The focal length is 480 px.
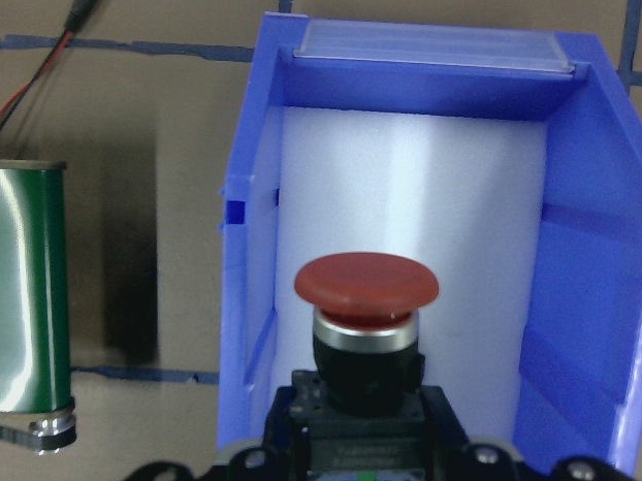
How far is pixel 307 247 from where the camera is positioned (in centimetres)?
32.3

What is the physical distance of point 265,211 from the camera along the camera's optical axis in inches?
10.24

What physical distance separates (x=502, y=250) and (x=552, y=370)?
0.081m

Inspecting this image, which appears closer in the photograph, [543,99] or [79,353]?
[543,99]

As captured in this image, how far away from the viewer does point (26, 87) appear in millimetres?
338

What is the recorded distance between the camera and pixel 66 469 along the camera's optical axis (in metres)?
0.383

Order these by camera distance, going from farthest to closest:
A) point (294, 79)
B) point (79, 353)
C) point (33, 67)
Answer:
point (79, 353)
point (33, 67)
point (294, 79)

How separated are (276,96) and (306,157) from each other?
0.180 ft

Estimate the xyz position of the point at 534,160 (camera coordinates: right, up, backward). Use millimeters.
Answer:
(139, 52, -312)

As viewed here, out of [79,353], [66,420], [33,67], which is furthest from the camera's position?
[79,353]

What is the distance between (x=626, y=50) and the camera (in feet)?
1.077

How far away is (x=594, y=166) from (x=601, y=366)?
0.107 m

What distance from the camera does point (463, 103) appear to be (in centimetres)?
29.7

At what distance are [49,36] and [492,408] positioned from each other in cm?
40.5

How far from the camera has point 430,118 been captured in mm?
310

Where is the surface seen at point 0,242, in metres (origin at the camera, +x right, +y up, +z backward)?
(-0.188, -0.001, -0.282)

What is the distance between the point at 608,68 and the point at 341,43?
149mm

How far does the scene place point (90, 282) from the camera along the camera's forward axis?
359 mm

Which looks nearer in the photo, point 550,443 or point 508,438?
point 550,443

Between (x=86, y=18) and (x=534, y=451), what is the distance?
16.49 inches

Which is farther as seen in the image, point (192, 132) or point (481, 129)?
point (192, 132)

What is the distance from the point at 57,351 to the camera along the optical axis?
0.297 meters

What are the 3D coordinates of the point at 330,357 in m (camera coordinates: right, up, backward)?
(0.003, -0.033, -0.136)
